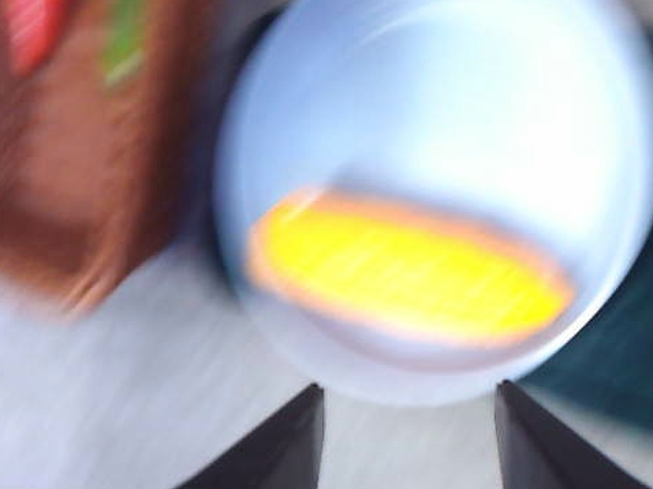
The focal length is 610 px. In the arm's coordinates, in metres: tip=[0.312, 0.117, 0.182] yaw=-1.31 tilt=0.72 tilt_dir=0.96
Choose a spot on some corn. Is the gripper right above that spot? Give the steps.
Corn: at (411, 269)
Spot straight below the gripper: (586, 378)
Gap right in the image ~ -0.056 m
Gap up in the image ~ 0.041 m
Image right, in the arm's axes = (cos(yaw), sin(yaw)) = (cos(-1.31), sin(-1.31)) = (0.258, -0.966)
Image up, in the arm's axes = (-sin(yaw), cos(yaw)) = (0.966, 0.258)
Move = gap right * image right + gap up * image up = -0.056 * (0.258, -0.966) + 0.041 * (0.966, 0.258) = (0.025, 0.065) m
New position = tip + move = (0.312, 0.117) + (0.025, 0.065) = (0.337, 0.182) m
Distance to move = sqrt(0.025**2 + 0.065**2) = 0.070 m
Lined up (within 0.02 m)? 0.070 >= 0.02, so no
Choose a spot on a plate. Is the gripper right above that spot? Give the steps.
Plate: at (466, 92)
Spot straight below the gripper: (586, 378)
Gap right in the image ~ -0.046 m
Gap up in the image ~ 0.126 m
Image right, in the arm's axes = (cos(yaw), sin(yaw)) = (cos(-1.31), sin(-1.31)) = (0.258, -0.966)
Image up, in the arm's axes = (-sin(yaw), cos(yaw)) = (0.966, 0.258)
Move = gap right * image right + gap up * image up = -0.046 * (0.258, -0.966) + 0.126 * (0.966, 0.258) = (0.110, 0.077) m
New position = tip + move = (0.312, 0.117) + (0.110, 0.077) = (0.422, 0.194) m
Distance to move = sqrt(0.110**2 + 0.077**2) = 0.134 m
Lined up (within 0.02 m)? 0.134 >= 0.02, so no
